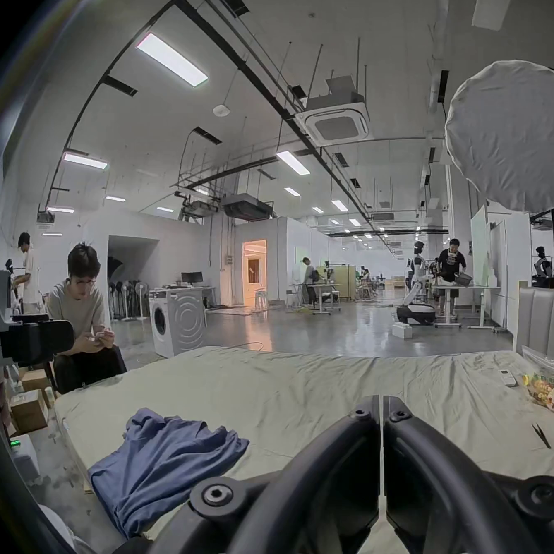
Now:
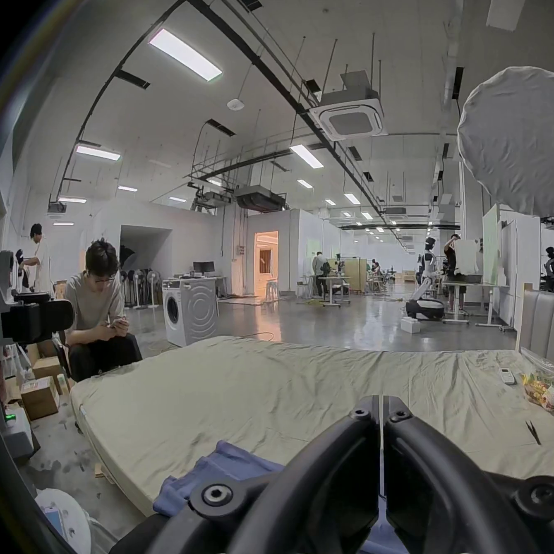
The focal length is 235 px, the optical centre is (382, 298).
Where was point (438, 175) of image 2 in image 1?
[425, 180]
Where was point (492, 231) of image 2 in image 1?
[481, 233]
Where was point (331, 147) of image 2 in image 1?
[317, 153]
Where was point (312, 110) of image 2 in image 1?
[298, 115]
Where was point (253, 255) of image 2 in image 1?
[242, 265]
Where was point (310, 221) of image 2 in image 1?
[298, 230]
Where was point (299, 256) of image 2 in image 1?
[288, 265]
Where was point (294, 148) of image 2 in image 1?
[280, 155]
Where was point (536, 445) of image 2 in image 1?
[546, 449]
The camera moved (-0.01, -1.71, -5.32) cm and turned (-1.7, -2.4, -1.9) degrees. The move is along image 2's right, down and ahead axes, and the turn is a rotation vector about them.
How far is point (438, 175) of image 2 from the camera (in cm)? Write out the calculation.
In image 1: (425, 180)
Lens distortion: too large to triangulate
Depth ≈ 707.6 cm
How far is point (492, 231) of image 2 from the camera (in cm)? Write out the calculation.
In image 1: (481, 233)
Lens distortion: too large to triangulate
Depth ≈ 405.5 cm
